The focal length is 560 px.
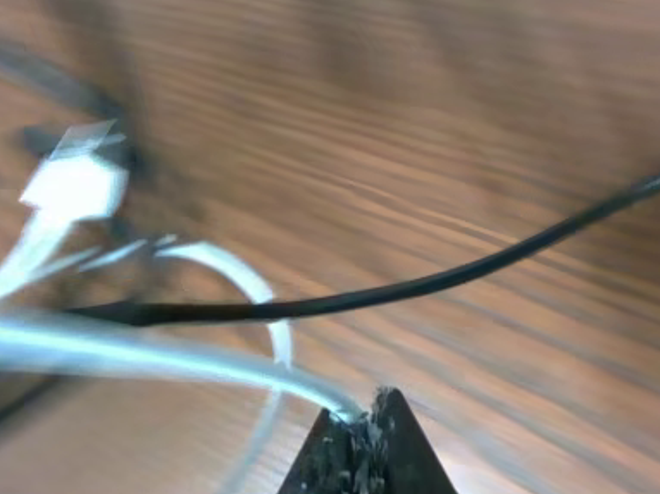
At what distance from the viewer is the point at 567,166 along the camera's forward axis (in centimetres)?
19.7

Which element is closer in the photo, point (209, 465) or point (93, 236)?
point (209, 465)

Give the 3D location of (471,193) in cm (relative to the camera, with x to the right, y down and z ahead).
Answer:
(5.3, -2.0, 20.9)

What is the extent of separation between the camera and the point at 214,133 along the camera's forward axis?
258 millimetres

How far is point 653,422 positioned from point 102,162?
26.0cm

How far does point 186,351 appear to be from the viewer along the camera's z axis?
0.789ft

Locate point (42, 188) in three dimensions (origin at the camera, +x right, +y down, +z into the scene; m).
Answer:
(-0.148, -0.030, 0.292)

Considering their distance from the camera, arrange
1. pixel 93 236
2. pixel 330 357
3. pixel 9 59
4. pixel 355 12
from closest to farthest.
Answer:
pixel 330 357, pixel 355 12, pixel 93 236, pixel 9 59

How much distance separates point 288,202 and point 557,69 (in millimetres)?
117

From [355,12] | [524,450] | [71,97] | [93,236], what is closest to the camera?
[524,450]

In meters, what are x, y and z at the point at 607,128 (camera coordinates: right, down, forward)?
(0.099, -0.042, 0.195)

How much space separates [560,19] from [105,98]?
217mm

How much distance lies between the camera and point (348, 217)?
0.226 m

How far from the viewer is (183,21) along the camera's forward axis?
278 mm

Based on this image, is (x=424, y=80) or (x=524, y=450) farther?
(x=424, y=80)

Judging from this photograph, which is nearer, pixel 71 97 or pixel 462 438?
pixel 462 438

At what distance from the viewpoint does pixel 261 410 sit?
0.224 meters

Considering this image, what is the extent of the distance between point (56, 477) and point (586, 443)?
224 millimetres

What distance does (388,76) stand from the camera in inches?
9.08

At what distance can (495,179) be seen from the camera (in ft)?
0.677

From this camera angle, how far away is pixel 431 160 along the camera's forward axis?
8.54 inches

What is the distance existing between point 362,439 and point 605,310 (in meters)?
0.140

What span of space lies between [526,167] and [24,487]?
26.0 centimetres
